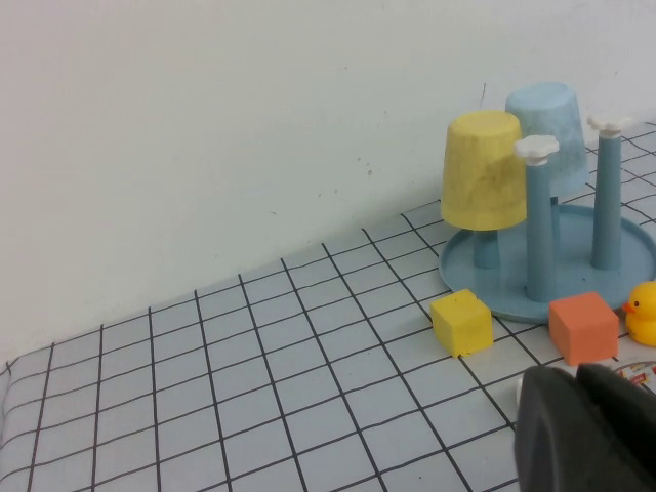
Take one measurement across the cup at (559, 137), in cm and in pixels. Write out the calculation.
Actual size ≈ 9.8 cm
Opposite edges: (531, 85), (584, 181)
Size in pixels = sqrt((584 - 531)^2 + (181 - 85)^2) = 110 px
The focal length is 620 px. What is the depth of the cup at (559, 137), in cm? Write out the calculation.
Depth = focal length * actual size / size in pixels = 620 * 9.8 / 110 = 55.2 cm
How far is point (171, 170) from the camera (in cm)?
58.4
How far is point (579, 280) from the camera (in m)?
0.534
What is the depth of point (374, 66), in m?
0.615
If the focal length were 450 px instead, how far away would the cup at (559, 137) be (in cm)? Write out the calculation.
Depth = focal length * actual size / size in pixels = 450 * 9.8 / 110 = 40.1 cm
